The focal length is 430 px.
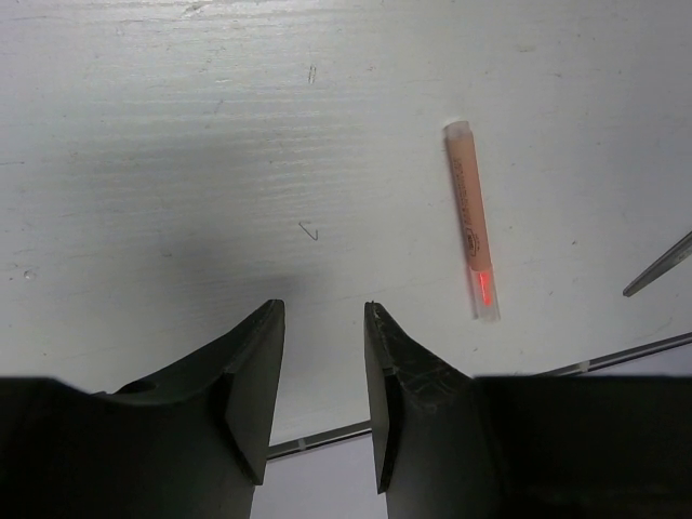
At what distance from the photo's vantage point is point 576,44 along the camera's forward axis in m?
0.203

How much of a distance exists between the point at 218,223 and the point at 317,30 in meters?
0.090

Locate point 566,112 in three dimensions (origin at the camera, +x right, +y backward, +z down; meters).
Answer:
(0.118, -0.217, -0.078)

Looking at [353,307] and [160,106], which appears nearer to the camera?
[160,106]

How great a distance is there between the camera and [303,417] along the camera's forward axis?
25.2 cm

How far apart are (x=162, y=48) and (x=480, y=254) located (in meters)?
0.179

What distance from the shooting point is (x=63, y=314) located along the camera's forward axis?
18.5 centimetres

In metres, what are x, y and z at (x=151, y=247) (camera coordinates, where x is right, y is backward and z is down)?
(-0.081, -0.184, -0.007)

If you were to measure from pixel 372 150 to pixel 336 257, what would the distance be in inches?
2.15

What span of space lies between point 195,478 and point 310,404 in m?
0.189

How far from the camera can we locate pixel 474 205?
0.217 meters

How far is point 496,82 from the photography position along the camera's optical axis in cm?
19.9

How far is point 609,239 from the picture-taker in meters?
0.265

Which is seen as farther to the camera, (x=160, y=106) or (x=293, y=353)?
(x=293, y=353)

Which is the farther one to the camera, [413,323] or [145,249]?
[413,323]

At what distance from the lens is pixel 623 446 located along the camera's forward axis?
3.1 centimetres

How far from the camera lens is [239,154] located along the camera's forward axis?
7.04 inches
